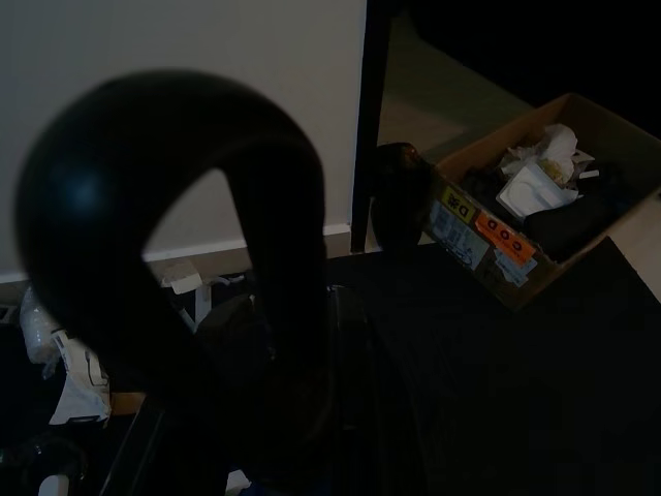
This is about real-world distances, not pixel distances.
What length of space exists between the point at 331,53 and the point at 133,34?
233 mm

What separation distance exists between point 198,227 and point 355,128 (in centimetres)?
32.4

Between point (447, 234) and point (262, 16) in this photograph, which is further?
point (447, 234)

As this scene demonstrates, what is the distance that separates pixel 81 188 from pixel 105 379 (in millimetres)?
793

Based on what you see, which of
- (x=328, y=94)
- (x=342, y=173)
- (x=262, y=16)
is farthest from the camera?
(x=342, y=173)

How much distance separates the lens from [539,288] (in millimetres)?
704

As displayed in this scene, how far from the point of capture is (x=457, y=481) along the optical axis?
62.7 centimetres

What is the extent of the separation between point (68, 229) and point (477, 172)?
2.907ft

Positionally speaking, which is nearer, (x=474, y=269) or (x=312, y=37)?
(x=312, y=37)

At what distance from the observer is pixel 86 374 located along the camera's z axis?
695 millimetres

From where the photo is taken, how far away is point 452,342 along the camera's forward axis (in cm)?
75.0

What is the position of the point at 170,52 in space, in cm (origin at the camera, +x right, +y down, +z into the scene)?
(-18.8, -22.4, 49.5)

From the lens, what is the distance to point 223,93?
0.169 feet

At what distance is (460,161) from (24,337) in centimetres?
86.4

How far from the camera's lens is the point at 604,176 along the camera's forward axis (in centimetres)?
87.3

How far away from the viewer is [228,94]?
52mm

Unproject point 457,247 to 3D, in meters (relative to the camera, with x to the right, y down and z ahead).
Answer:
(0.253, 0.013, 0.827)

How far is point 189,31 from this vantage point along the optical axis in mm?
480

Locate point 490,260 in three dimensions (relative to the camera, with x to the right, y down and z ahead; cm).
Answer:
(29.4, 3.7, 76.3)

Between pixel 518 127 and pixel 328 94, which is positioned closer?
pixel 328 94

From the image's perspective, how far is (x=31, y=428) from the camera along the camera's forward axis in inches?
25.98

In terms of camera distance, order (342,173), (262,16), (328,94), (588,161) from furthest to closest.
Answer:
(588,161) > (342,173) > (328,94) > (262,16)

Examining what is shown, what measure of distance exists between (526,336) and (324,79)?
22.41 inches
